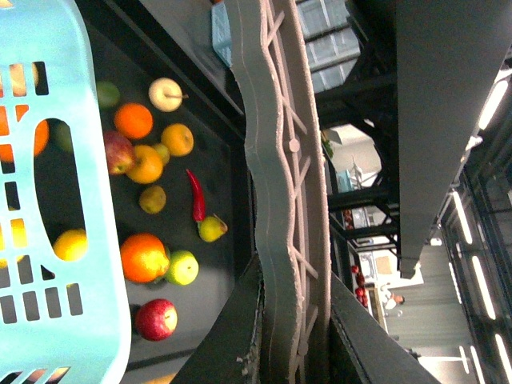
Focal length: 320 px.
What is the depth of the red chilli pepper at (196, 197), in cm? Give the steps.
Actual size: about 13.5 cm
Endpoints: (193, 174), (200, 221)
Apparent size = sqrt((200 - 193)^2 + (221 - 174)^2) = 48 px
Depth = focal length * actual size / apparent size = 320 * 13.5 / 48 = 90.0 cm
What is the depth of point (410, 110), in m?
0.417
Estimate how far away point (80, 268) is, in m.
0.243
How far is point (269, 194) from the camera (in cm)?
7.1
